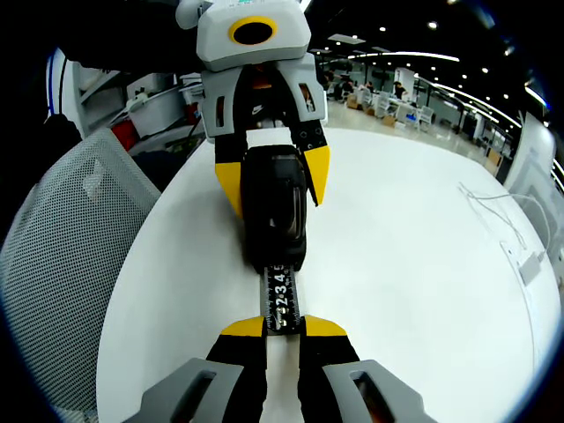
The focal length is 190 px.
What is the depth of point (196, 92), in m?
0.841
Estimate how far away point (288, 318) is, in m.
0.113
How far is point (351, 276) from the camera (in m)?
0.149
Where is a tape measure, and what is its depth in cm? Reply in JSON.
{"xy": [280, 310], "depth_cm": 11.7}
